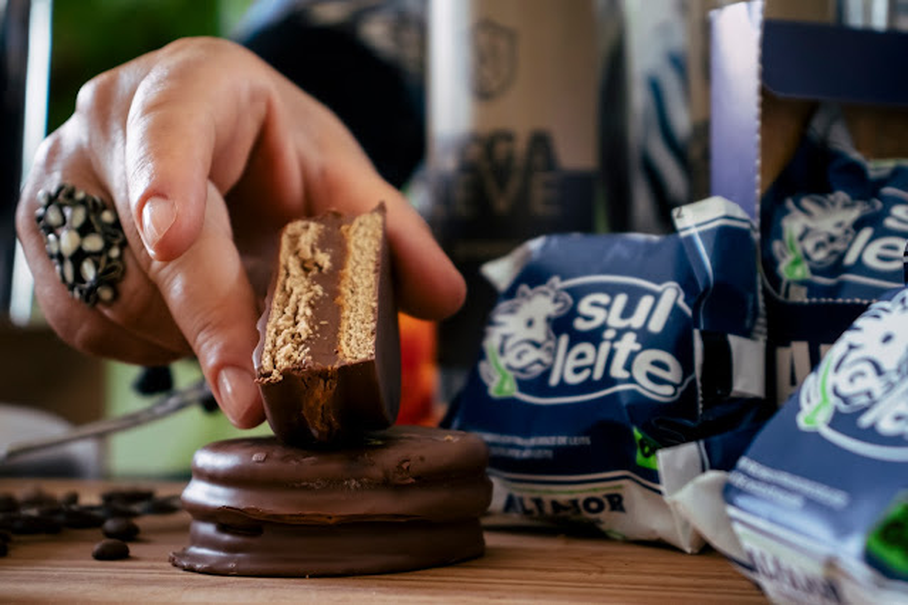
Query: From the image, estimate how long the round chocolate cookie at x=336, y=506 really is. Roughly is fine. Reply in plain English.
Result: The longest measurement of the round chocolate cookie at x=336, y=506 is around 6 centimeters.
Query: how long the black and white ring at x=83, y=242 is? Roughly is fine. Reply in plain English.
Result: The longest visible dimension of the black and white ring at x=83, y=242 is 3 centimeters.
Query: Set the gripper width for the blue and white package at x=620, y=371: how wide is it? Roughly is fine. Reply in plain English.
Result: A grasp on the blue and white package at x=620, y=371 requires a jaw opening of about 8 centimeters.
